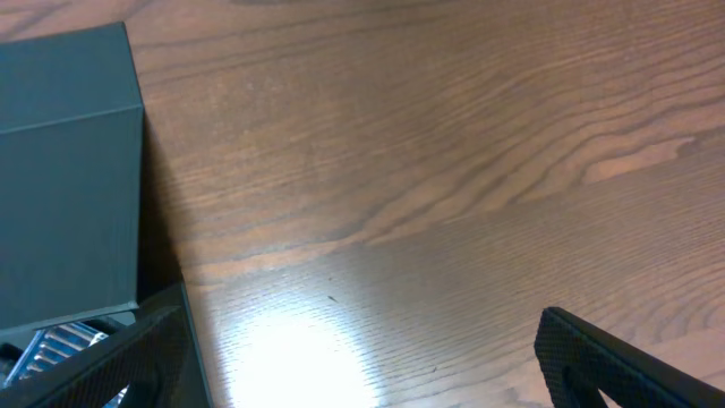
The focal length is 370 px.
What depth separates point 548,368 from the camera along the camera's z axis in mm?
90

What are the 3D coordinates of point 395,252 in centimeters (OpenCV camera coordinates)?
(3.6, 4.8, 35.8)

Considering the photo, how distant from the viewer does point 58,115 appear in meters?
0.34

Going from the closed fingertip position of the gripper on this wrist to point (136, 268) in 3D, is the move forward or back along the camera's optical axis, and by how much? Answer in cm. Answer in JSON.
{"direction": "forward", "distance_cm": 18.3}

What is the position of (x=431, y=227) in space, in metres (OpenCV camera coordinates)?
(0.070, 0.024, 0.358)

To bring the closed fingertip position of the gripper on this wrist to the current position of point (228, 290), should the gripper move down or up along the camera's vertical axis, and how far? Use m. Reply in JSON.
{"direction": "down", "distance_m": 0.050}

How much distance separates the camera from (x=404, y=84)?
0.35m

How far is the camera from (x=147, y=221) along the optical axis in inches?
13.57

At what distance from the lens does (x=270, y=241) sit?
35.1cm

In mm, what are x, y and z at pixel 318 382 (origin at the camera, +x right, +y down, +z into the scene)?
(-40, 177, 361)

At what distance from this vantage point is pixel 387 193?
354 millimetres

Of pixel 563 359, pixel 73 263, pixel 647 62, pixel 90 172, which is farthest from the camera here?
pixel 647 62

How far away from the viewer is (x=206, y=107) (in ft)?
1.12

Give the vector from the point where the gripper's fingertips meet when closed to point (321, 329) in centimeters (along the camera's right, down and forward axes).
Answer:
(-3.7, 8.9, 26.3)

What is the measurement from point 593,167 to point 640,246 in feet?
0.32

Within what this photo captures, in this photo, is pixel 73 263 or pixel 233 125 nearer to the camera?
pixel 73 263

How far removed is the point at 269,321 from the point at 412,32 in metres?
0.31

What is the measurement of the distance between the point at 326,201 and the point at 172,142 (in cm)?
15.4

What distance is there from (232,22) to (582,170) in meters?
0.37

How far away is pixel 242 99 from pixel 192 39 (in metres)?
0.07

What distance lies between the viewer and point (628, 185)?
0.37m

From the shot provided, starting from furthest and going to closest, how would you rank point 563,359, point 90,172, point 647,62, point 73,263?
point 647,62 > point 90,172 > point 73,263 > point 563,359

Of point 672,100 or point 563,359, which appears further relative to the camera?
point 672,100

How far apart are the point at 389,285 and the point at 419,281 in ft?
0.10

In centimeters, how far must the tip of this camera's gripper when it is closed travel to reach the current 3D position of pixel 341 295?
26.9

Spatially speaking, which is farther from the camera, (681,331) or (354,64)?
(681,331)

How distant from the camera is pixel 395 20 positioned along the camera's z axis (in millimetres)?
346
